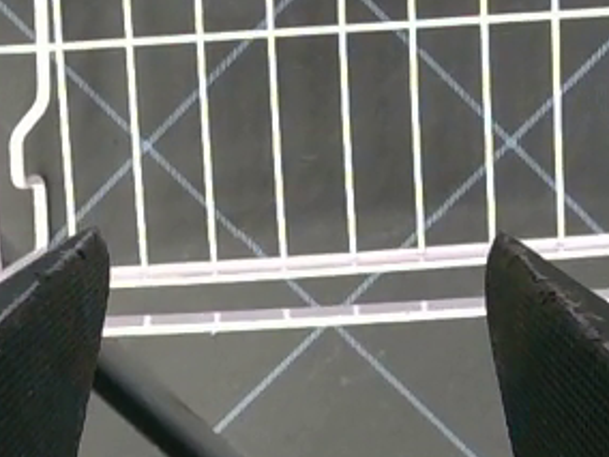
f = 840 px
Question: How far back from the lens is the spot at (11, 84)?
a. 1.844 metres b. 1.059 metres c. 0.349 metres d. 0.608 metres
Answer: c.

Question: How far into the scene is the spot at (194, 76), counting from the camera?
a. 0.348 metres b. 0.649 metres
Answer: a.

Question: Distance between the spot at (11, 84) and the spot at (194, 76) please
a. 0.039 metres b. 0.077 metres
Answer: b.

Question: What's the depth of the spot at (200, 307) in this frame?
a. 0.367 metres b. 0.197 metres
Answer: a.

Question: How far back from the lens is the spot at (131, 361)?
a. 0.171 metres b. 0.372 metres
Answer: b.

